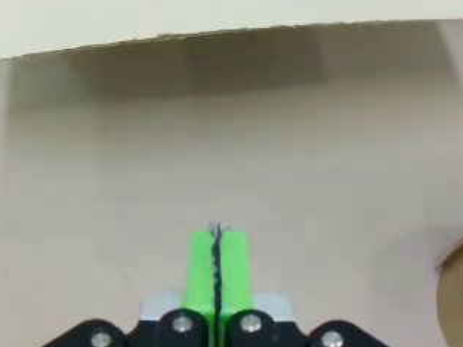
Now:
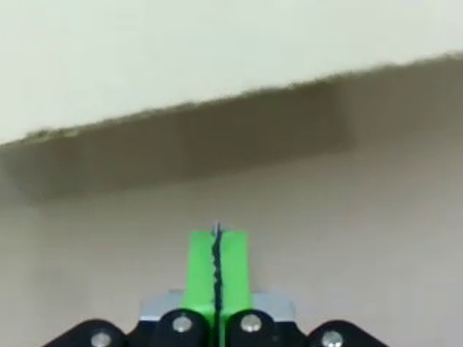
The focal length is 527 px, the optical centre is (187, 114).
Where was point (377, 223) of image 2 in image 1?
[328, 127]
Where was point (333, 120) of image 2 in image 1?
[302, 64]
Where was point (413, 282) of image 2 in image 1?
[350, 164]
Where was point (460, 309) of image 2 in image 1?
[380, 183]
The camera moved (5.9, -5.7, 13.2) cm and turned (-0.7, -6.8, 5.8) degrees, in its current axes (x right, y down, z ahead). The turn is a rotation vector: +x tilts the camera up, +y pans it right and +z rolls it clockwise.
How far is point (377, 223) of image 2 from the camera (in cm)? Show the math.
In image 1: (328, 127)
Lens distortion: too large to triangulate
Depth by eye: about 22.6 cm
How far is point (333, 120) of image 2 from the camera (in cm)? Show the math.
In image 1: (302, 64)
Lens distortion: small
Without the rotation = (302, 64) rotated by (0.7, 6.8, -5.8) degrees = (363, 41)
Disparity in y = 41 - 120 = -79 px
Pixels from centre = 41 - 114 = -73 px
Depth = (focal length * move down - pixels from centre * move ahead) / disparity = (527 * (-5.7) - (-73) * 13.2) / (-79) = (-3003.9 - (-963.6)) / (-79) = -2040.3 / (-79) = 25.8 cm
